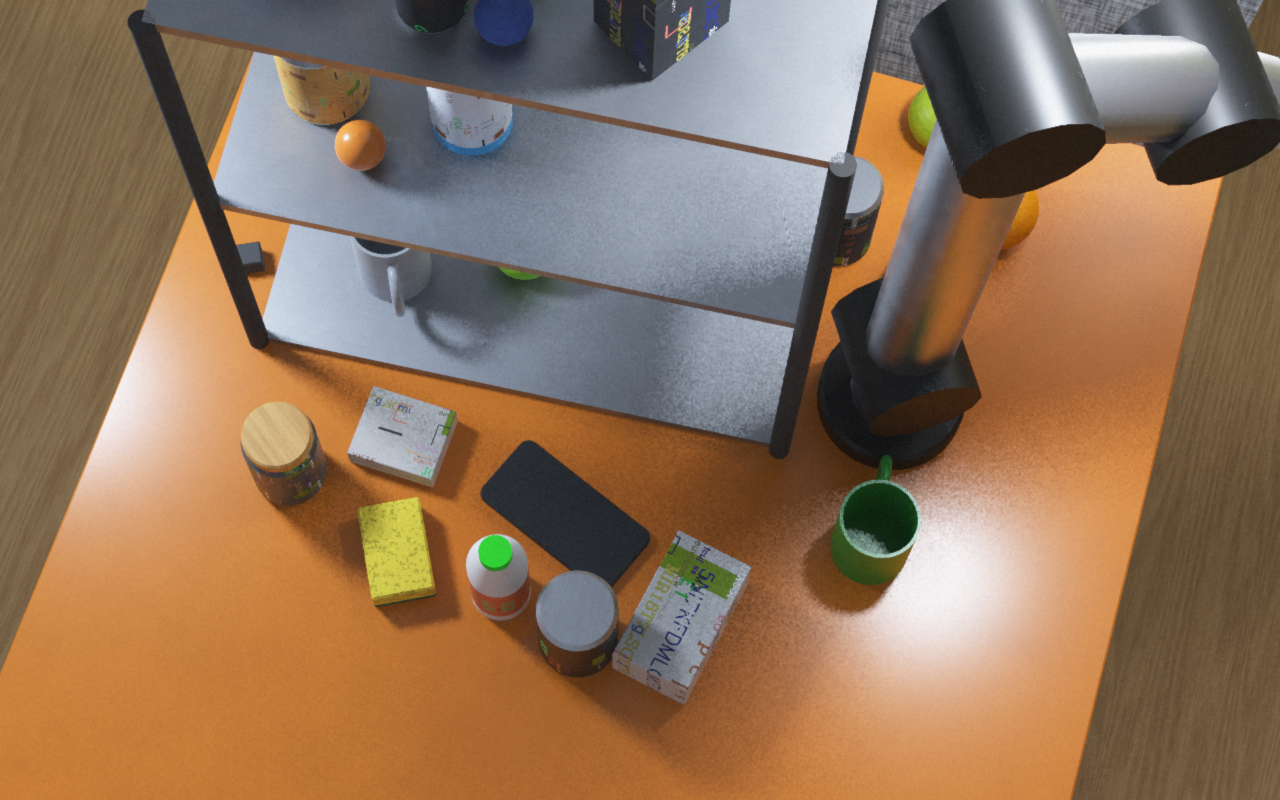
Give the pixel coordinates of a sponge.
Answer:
(396,552)

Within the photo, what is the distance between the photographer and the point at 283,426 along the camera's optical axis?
2146 millimetres

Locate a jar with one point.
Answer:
(283, 453)

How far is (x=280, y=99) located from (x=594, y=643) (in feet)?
1.797

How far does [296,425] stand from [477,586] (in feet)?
0.732

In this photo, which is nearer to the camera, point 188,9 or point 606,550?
point 188,9

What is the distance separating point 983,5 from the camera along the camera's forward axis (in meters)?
1.638

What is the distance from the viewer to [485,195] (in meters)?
1.998

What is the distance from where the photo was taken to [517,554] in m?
2.110

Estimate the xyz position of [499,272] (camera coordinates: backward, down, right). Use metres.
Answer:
(-2.309, -0.125, -0.138)

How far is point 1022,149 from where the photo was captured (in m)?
1.629

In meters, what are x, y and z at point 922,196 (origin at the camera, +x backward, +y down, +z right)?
(-1.809, -0.156, 0.217)

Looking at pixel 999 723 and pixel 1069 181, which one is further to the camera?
pixel 1069 181

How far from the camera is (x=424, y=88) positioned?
203.1 cm

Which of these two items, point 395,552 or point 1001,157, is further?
point 395,552

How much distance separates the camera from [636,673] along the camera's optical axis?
215.8cm

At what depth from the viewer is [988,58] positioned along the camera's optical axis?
1628 mm

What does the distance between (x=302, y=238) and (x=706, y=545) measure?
0.513 m

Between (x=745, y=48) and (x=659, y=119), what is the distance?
0.085 m
